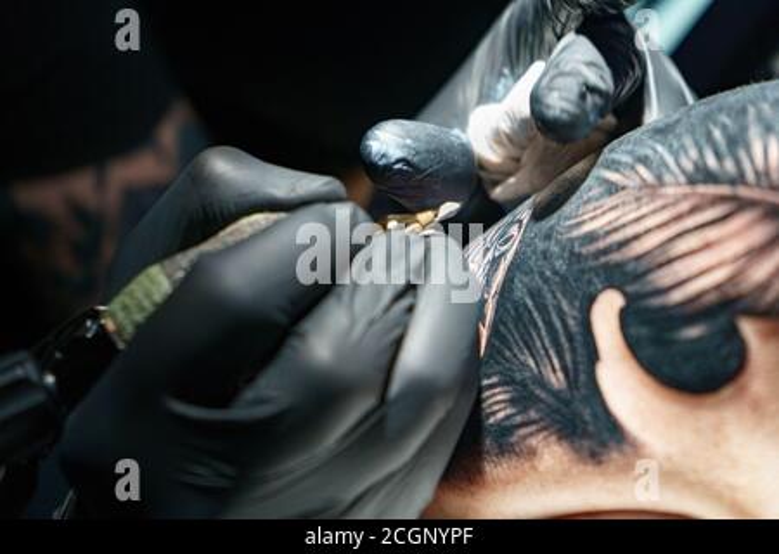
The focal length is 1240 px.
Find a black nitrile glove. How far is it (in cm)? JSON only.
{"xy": [281, 376], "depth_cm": 30.7}
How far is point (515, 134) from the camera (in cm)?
38.9
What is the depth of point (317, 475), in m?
0.319
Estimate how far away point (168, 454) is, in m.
0.311
